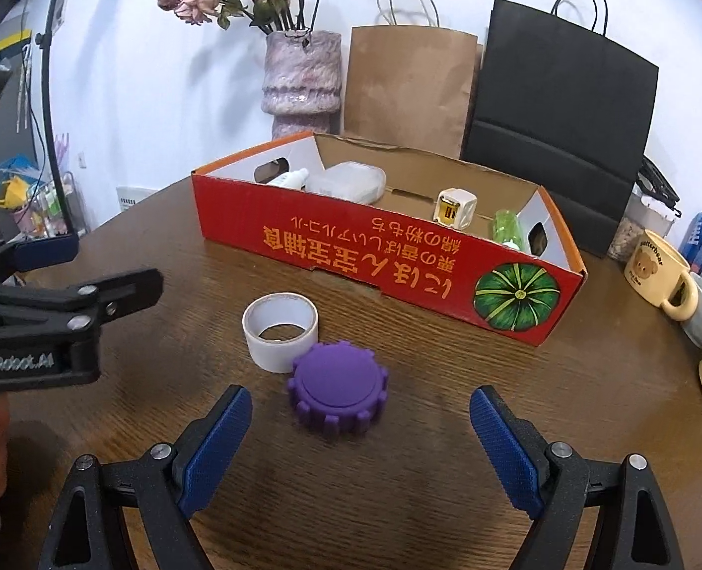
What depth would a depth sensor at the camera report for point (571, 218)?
13.3 inches

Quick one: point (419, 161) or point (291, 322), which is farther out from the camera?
point (419, 161)

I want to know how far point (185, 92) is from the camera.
22.7 inches

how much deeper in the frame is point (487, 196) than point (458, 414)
7.9 inches

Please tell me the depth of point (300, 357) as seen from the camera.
6.3 inches

